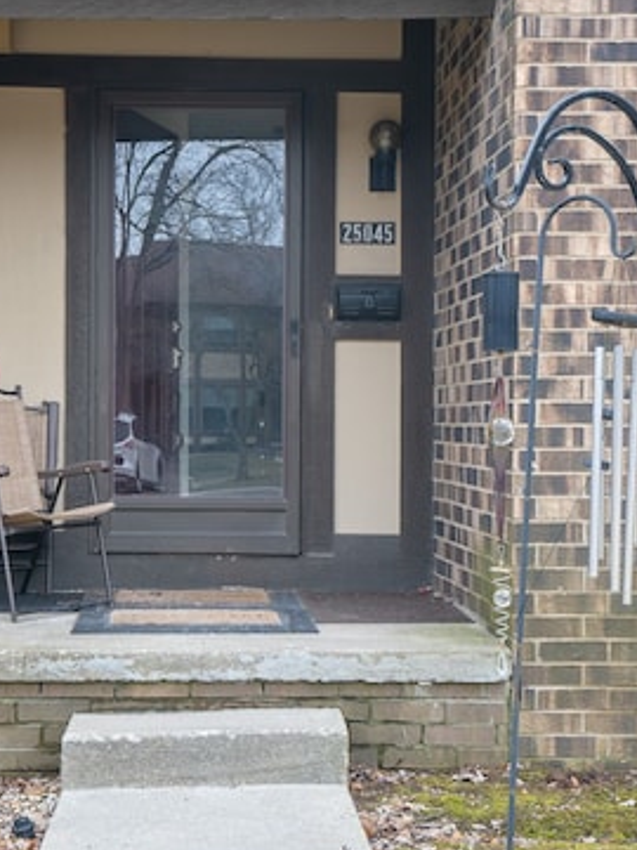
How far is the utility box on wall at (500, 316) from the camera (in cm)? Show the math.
Edge pixels: (500, 268), (500, 353)
Actual span ≈ 24.9 cm
Span in pixels = 353 − 268 = 85 px
Focal length ≈ 1310 px
Depth = focal length × actual span ÷ span in pixels = 1310 × 24.9 ÷ 85 = 383.8 cm
